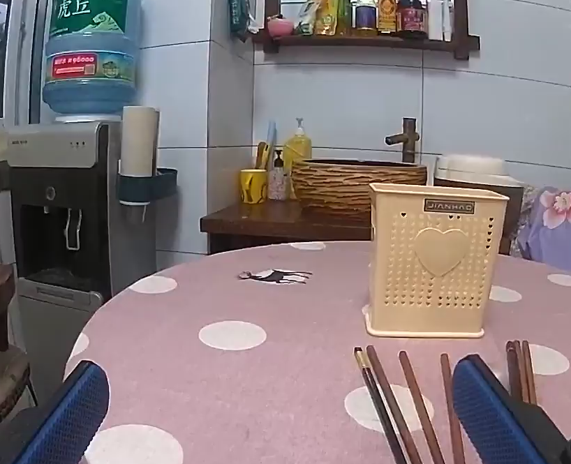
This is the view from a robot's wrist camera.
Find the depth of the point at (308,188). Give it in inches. about 43.7 in
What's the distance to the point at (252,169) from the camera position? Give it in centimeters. about 136.8 cm
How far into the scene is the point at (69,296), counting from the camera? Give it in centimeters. about 97.0 cm
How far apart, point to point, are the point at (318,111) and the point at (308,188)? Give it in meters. about 0.448 m
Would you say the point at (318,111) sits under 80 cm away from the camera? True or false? false
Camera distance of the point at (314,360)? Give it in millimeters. about 387 mm
